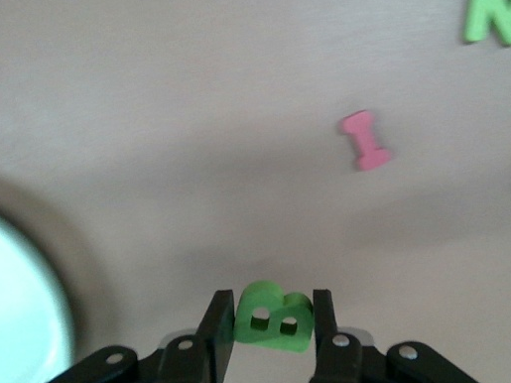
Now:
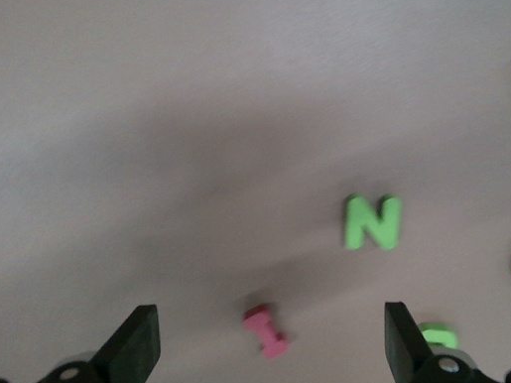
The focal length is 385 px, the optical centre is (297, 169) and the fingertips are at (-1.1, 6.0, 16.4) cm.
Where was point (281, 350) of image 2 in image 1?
[382, 161]
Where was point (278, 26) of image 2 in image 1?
out of view
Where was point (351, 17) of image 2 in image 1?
out of view
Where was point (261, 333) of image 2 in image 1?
[358, 139]
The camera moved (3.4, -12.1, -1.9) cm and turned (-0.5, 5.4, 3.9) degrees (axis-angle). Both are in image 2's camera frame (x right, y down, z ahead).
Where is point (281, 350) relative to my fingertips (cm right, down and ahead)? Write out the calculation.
Same point in image 1: (382, 161)
Lens distortion: small
Without the rotation = (382, 161) rotated by (0.5, -5.4, -3.9) degrees = (344, 153)
Disparity in y = 153 - 350 = -197 px
Pixels from centre = 153 - 169 = -16 px
Depth = (focal length * move down - pixels from centre * move ahead) / disparity = (385 * (-12.1) - (-16) * (-1.9)) / (-197) = (-4658.5 - 30.4) / (-197) = -4688.9 / (-197) = 23.8 cm
Right of the camera = (x - centre x) * depth / focal length = (281 - 297) * 23.8 / 385 = -1.0 cm
Down from the camera = (y - centre y) * depth / focal length = (350 - 169) * 23.8 / 385 = 11.2 cm
Offset = (right, down, depth) - fingertips = (-1.0, 11.2, 23.8) - (-1.1, 6.0, 16.4) = (0.1, 5.2, 7.4) cm
Would the fingertips close on that exact spot? no
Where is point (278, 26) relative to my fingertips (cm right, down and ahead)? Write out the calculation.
Same point in image 1: out of view, so can't triangulate
Depth ≈ 20.1 cm
Right of the camera = (x - centre x) * depth / focal length = (278 - 297) * 20.1 / 385 = -1.0 cm
Down from the camera = (y - centre y) * depth / focal length = (26 - 169) * 20.1 / 385 = -7.5 cm
Offset = (right, down, depth) - fingertips = (-1.0, -7.5, 20.1) - (-1.1, 6.0, 16.4) = (0.1, -13.5, 3.7) cm
Would the fingertips close on that exact spot? no
